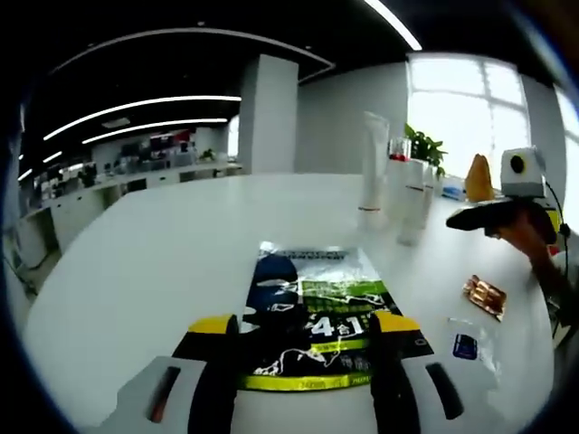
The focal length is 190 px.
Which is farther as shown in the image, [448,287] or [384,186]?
[384,186]

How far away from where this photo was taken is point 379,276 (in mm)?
173

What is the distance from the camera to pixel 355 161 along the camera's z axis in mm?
2744

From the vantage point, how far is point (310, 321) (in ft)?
0.39

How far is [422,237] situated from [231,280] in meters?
0.29

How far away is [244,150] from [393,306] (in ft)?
9.85

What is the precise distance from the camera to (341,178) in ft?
3.32

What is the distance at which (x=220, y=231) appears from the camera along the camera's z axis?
25.8cm

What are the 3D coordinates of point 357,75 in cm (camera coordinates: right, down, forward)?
(93.9, -245.8, 225.2)

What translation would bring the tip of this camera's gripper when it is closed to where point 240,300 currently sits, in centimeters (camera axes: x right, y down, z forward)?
(-4.3, 0.5, 1.1)

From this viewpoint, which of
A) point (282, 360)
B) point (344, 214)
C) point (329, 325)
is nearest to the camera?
point (282, 360)

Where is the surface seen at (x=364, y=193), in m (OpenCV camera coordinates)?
(0.102, -0.056, 0.288)

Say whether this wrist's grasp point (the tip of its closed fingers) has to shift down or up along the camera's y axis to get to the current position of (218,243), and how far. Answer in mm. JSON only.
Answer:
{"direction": "up", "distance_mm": 32}

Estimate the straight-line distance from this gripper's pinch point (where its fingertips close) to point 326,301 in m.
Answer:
0.03

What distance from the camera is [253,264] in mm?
185

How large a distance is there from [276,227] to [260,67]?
10.077 ft

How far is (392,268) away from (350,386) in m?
0.14

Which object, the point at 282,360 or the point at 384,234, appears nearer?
the point at 282,360

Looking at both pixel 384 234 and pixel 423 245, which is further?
pixel 384 234

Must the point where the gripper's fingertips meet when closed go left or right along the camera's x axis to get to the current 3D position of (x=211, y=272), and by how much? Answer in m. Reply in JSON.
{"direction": "left", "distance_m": 0.080}

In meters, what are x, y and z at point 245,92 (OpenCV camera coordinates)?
(-0.869, -2.200, 2.454)

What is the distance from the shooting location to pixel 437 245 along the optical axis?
24.6 centimetres

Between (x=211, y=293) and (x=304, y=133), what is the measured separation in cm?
381.0

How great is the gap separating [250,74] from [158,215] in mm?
3162

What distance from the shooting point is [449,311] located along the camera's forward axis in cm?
11.7

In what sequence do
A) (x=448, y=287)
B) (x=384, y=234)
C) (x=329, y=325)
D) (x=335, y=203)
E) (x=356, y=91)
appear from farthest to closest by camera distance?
(x=356, y=91), (x=335, y=203), (x=384, y=234), (x=448, y=287), (x=329, y=325)

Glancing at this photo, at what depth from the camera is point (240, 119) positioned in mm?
2693
